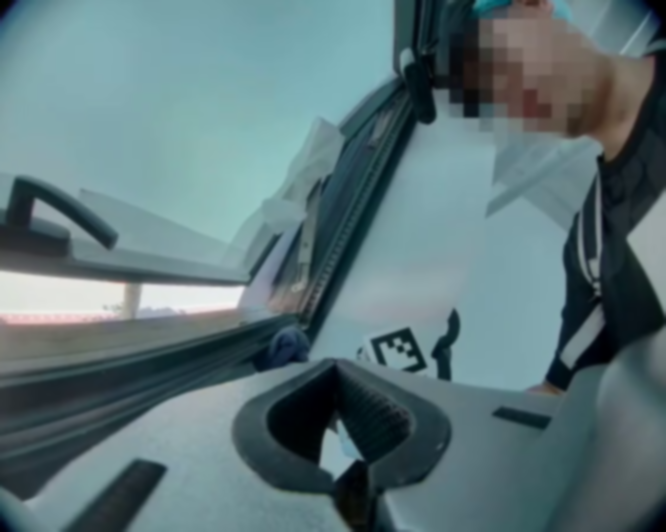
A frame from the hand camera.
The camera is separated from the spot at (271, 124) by 26 centimetres.
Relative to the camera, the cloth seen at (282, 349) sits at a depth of 23 centimetres.
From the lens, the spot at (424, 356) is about 17 centimetres away.
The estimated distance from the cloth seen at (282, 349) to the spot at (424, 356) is 18 centimetres.
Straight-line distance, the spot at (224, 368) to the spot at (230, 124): 32 centimetres.
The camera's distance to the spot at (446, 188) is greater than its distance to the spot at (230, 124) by 20 centimetres.
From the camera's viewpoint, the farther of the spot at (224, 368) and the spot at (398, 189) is the spot at (398, 189).
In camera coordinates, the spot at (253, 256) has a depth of 39 centimetres.
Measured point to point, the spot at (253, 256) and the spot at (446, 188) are 50 centimetres apart.
